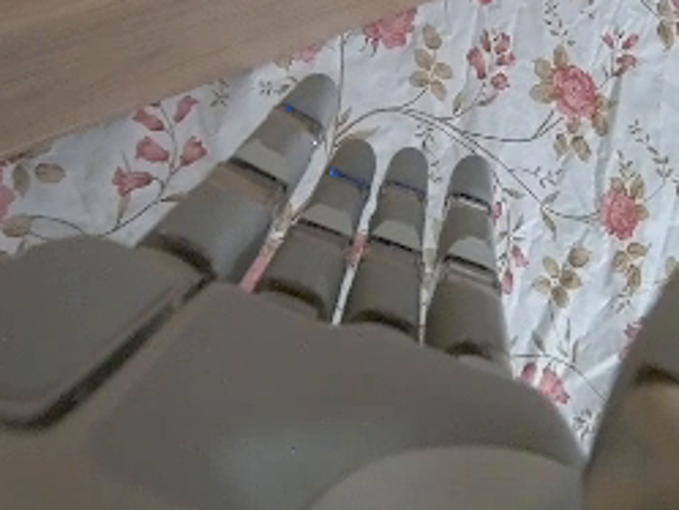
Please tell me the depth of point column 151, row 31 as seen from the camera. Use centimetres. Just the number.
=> 41.5
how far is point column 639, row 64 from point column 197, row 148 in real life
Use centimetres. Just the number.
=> 46.7
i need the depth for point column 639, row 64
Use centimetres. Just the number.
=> 61.1
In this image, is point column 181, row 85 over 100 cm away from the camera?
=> No.
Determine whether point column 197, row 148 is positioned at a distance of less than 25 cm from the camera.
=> No.
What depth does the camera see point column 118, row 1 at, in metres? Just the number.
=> 0.370
